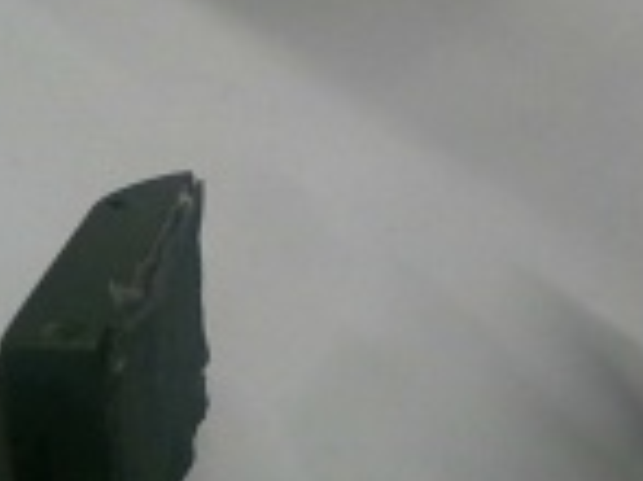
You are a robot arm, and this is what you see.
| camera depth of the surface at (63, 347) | 6.8 centimetres |
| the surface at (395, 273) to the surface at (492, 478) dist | 3.0 centimetres |
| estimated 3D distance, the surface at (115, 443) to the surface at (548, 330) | 6.8 centimetres |
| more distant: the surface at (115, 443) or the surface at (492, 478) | The surface at (492, 478) |
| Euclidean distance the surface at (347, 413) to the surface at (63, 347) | 5.8 centimetres |
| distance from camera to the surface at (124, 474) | 7.2 centimetres |
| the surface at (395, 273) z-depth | 13.0 centimetres |
